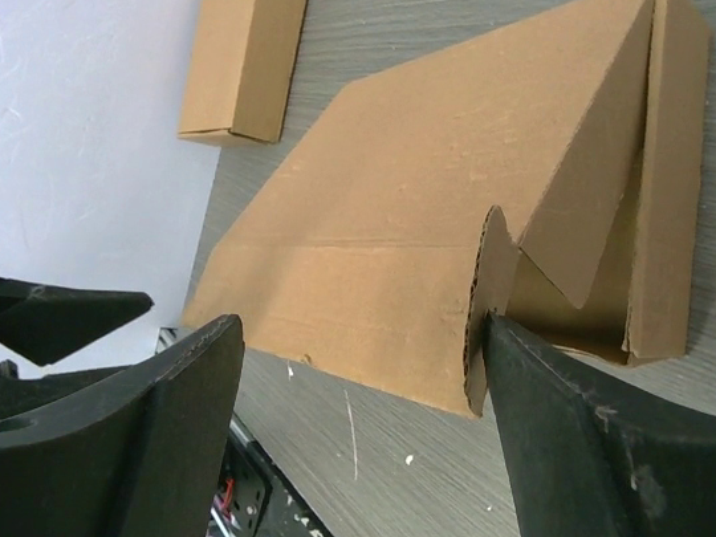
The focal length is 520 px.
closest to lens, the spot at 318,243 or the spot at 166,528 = The spot at 166,528.
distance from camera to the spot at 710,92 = 27.8 cm.
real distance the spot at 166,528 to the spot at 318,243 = 18.6 cm.
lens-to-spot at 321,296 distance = 23.6 cm.
